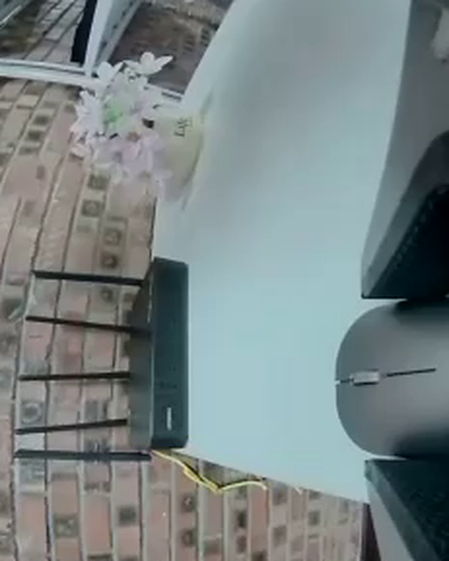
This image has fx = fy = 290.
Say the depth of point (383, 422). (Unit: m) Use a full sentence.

Seen from the camera, point (383, 422) lies at a depth of 0.085 metres.

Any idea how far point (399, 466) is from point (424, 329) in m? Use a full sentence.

As the crow flies, point (399, 466) to point (424, 329) is 0.045 metres.

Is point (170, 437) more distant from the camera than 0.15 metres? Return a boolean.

True

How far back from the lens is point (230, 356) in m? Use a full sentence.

Point (230, 356) has a depth from the camera of 0.253 metres.

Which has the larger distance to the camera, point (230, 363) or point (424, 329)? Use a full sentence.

In terms of distance to the camera, between point (230, 363) and point (424, 329) the larger belongs to point (230, 363).

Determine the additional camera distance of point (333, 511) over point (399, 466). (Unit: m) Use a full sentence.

The distance from the camera to point (333, 511) exceeds that to point (399, 466) by 0.535 metres.

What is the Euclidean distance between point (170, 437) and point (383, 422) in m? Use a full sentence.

Point (383, 422) lies at a distance from point (170, 437) of about 0.263 metres.

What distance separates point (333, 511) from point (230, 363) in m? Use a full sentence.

Between point (333, 511) and point (230, 363), the distance is 0.712 metres.

